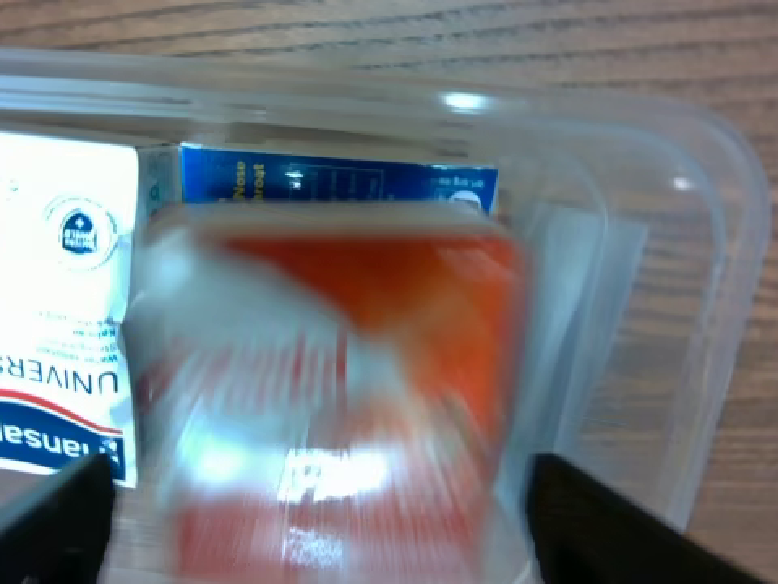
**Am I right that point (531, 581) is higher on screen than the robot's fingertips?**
No.

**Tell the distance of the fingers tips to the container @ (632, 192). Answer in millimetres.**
146 millimetres.

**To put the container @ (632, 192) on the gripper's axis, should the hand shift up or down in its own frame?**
Up.

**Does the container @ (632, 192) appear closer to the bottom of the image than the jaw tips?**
No.

